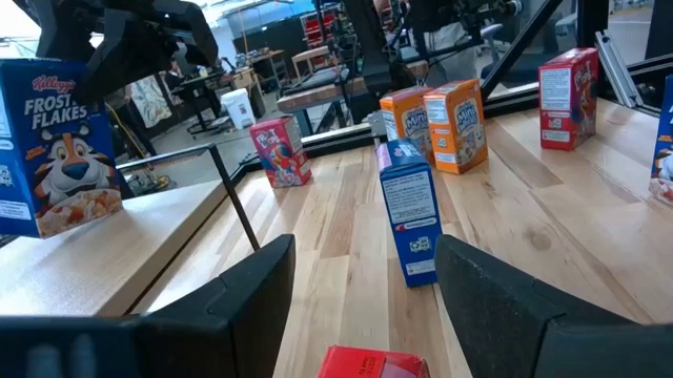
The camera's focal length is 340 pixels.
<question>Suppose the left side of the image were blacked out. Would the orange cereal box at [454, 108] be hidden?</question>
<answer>no</answer>
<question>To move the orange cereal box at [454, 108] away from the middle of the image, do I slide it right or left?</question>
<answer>right</answer>
